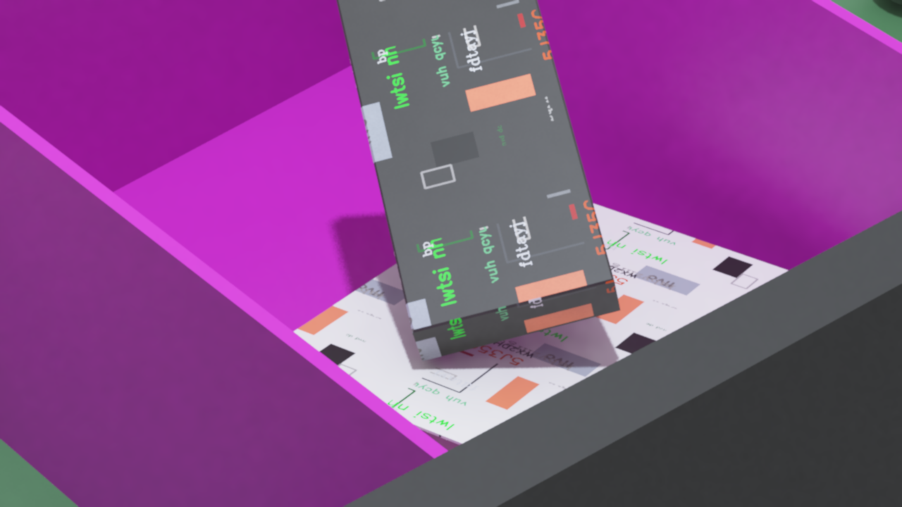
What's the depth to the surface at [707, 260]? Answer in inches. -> roughly 44.0 inches
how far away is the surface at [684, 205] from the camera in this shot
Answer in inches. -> roughly 46.6 inches
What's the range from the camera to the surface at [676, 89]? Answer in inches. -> roughly 45.4 inches
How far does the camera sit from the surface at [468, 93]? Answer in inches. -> roughly 41.2 inches
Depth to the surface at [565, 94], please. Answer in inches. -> roughly 47.6 inches
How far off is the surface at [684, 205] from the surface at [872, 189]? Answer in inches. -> roughly 4.4 inches
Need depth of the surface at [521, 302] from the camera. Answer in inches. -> roughly 39.3 inches
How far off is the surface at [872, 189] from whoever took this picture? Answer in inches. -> roughly 43.1 inches
